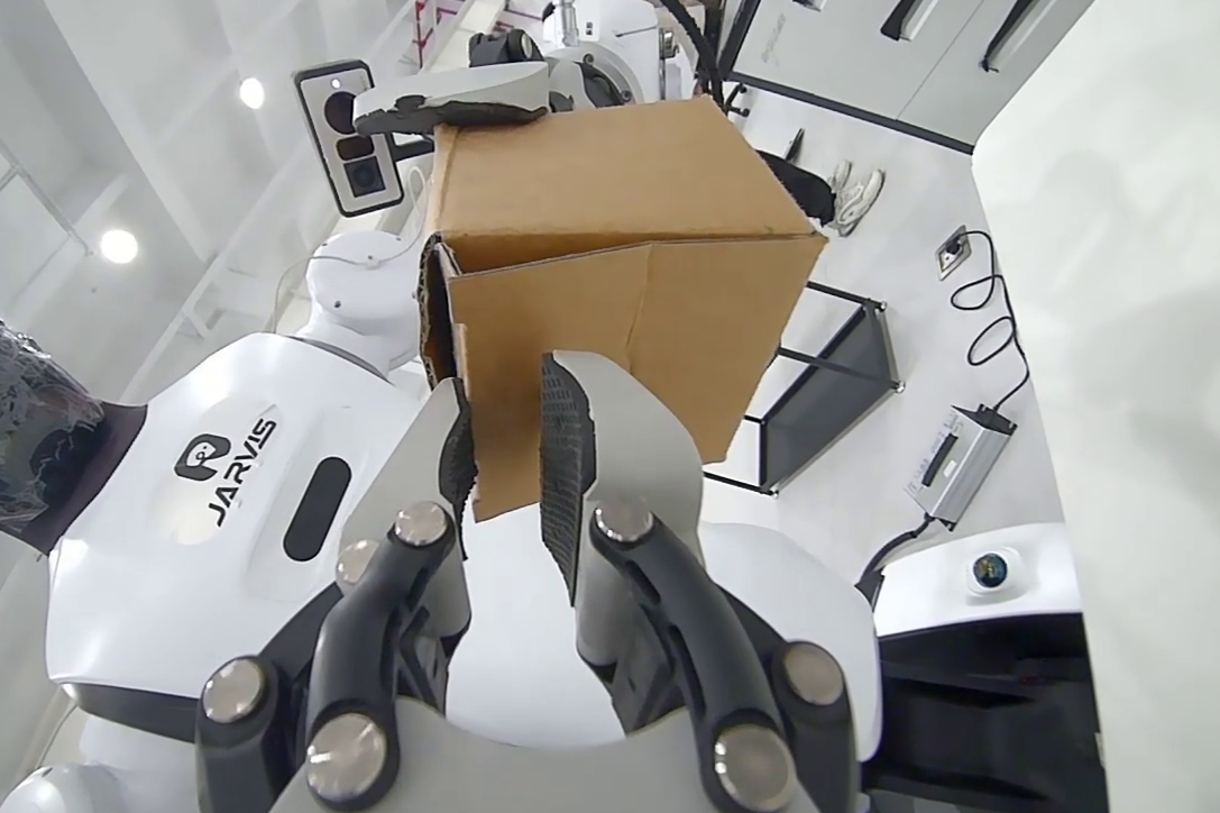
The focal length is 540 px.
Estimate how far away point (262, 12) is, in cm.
433.2
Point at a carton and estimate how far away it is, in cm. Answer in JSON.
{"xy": [635, 234], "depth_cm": 11.4}
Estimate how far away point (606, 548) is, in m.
0.083
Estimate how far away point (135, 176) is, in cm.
380.3
